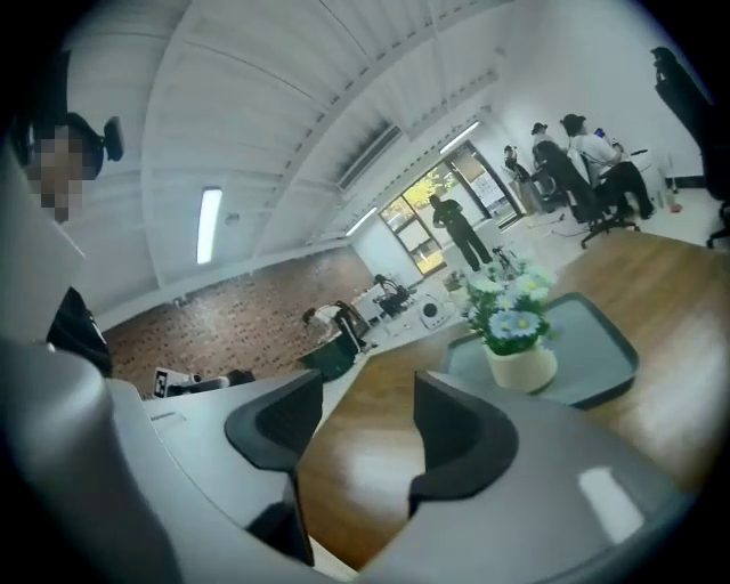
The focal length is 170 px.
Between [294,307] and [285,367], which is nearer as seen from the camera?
[285,367]

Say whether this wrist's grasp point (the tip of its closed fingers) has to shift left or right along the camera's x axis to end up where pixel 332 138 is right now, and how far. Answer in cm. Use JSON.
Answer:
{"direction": "left", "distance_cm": 48.8}

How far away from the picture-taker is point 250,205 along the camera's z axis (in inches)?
83.69

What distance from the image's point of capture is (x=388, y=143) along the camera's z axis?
2217mm

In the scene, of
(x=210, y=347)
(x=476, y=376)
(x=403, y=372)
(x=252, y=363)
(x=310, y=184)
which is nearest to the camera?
(x=476, y=376)

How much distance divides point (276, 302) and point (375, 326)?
90.32 inches

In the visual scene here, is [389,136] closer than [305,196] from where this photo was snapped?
Yes

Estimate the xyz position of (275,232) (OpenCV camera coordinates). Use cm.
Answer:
(-182.2, -112.5, 308.4)

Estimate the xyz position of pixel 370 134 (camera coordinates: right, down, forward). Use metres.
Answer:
(0.039, -2.523, 2.248)

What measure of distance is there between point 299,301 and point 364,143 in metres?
3.195

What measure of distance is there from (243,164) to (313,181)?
51.08 inches

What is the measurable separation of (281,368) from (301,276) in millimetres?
2028

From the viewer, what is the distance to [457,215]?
9.075 ft

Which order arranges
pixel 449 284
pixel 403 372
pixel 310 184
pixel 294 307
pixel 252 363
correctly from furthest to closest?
pixel 294 307
pixel 310 184
pixel 252 363
pixel 403 372
pixel 449 284

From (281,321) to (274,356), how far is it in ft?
2.142

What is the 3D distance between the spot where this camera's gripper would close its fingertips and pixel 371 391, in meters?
0.457

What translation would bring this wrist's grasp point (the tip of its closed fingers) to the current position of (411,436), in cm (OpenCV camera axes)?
(8.6, 21.6, 14.7)

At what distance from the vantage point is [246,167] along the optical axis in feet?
5.020

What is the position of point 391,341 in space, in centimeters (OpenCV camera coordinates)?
(39.3, 86.0, 272.8)

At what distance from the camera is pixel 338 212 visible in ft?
11.995

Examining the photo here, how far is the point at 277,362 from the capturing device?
98.59 inches

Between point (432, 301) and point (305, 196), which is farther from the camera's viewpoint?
point (305, 196)

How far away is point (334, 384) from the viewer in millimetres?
2530

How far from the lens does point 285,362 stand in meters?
2.603

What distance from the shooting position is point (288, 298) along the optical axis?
127.37 inches

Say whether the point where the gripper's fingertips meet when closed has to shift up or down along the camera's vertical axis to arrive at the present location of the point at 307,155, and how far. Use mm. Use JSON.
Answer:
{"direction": "up", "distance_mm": 1717}

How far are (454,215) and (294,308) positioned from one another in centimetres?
347.4
